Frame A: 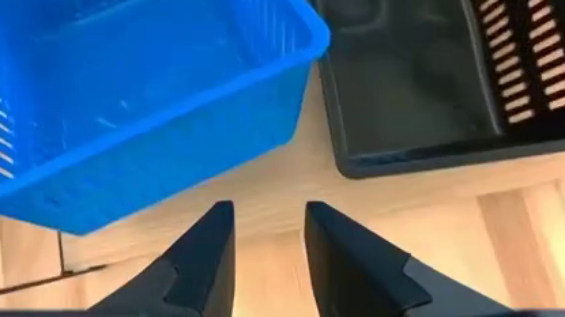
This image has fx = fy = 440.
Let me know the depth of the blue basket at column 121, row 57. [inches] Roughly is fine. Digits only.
9
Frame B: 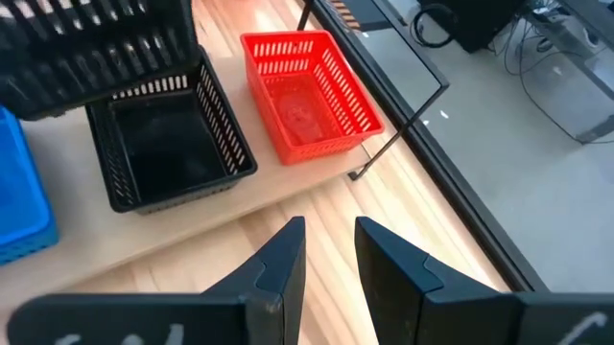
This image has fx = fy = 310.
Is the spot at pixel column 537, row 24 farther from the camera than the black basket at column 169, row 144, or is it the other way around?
spot at pixel column 537, row 24
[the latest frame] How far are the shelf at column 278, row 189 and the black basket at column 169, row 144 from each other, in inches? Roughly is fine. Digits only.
5
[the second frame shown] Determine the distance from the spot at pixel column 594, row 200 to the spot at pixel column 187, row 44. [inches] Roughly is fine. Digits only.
99
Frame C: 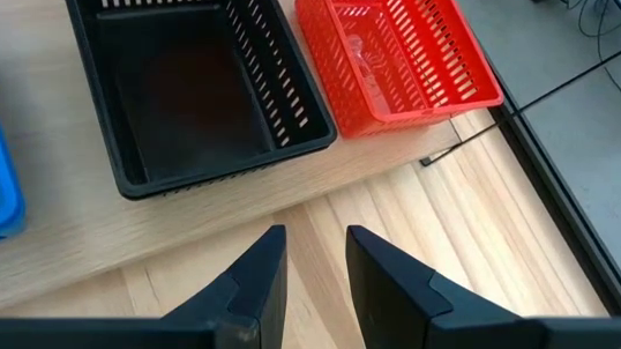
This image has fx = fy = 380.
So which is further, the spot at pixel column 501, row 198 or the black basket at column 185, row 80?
spot at pixel column 501, row 198
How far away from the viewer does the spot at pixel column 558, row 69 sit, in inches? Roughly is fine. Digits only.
77
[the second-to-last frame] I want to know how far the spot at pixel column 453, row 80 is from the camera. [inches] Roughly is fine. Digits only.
80
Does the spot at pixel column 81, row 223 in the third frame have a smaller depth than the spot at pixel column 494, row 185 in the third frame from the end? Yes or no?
Yes.
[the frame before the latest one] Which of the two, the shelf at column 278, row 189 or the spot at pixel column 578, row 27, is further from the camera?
spot at pixel column 578, row 27
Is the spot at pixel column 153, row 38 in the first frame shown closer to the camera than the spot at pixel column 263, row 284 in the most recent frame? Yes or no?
No.
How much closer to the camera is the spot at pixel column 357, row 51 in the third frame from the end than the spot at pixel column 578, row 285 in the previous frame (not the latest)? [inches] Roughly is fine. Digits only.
52
